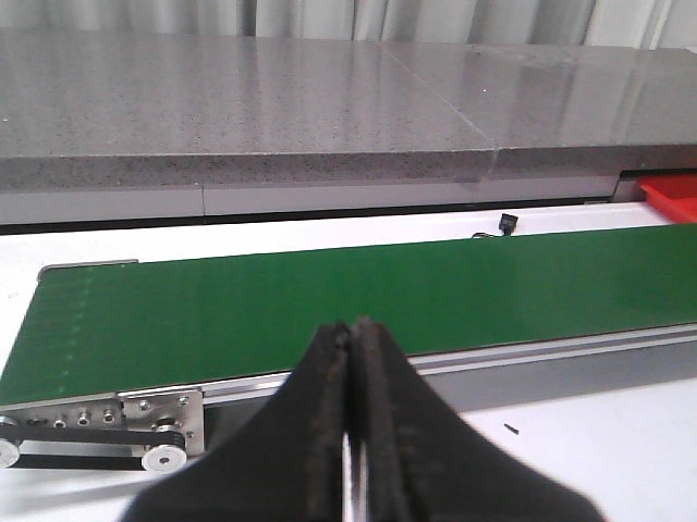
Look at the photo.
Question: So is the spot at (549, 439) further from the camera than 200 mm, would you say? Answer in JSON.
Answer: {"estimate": true}

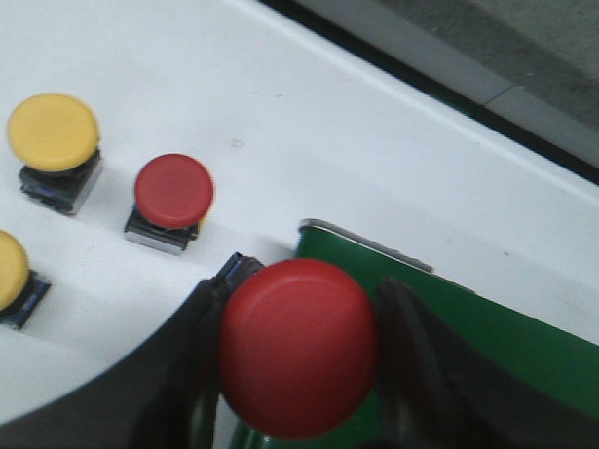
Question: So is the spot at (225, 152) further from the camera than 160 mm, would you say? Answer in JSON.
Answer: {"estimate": true}

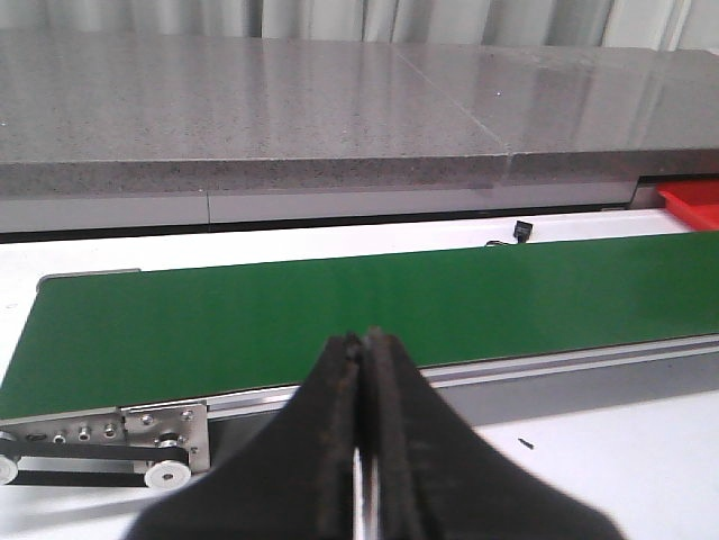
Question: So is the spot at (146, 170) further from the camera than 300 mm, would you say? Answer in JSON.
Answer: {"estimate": true}

